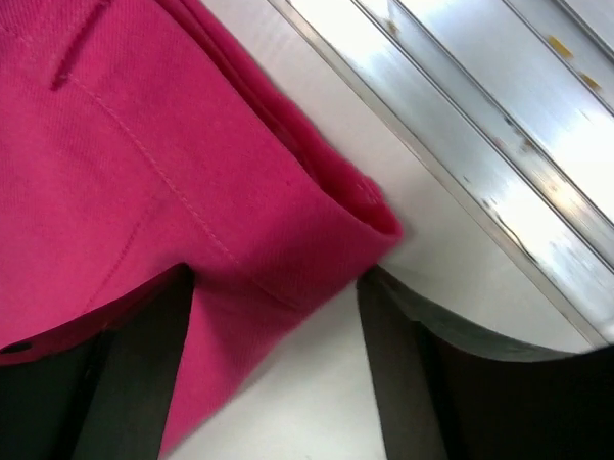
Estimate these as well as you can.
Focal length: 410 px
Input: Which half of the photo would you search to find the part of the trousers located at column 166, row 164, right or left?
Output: Left.
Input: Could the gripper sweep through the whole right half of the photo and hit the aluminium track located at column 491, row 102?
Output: Yes.
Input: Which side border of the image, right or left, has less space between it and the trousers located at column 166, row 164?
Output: Left.
